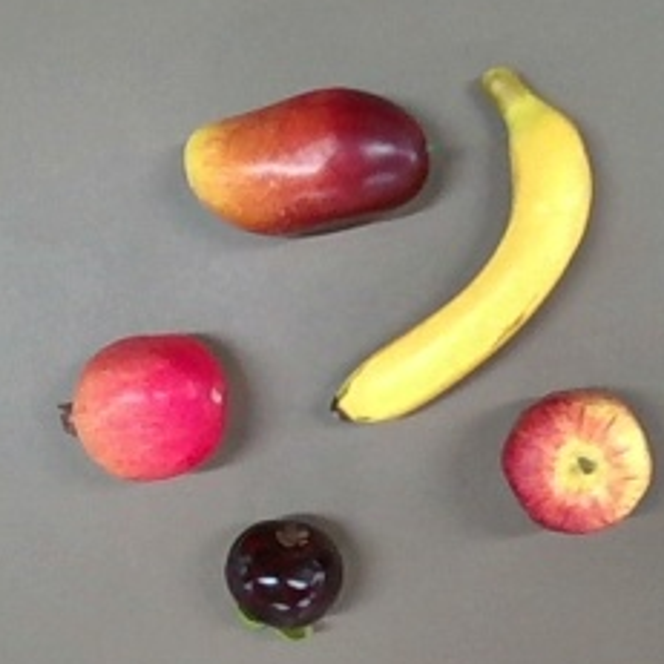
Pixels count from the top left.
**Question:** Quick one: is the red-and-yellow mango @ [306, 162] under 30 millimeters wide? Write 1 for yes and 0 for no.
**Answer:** 0

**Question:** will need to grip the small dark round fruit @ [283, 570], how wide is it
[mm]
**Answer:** It's about 61 millimeters across.

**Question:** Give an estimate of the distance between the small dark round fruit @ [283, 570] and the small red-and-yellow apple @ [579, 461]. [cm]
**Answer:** Approximately 15.7 centimeters.

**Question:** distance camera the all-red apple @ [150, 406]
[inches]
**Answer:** It's roughly 21.6 inches from the lens.

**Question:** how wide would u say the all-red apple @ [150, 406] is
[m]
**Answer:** Around 0.081 meters, I'd say.

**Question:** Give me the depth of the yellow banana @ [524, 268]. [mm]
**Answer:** Its depth is about 543 millimeters.

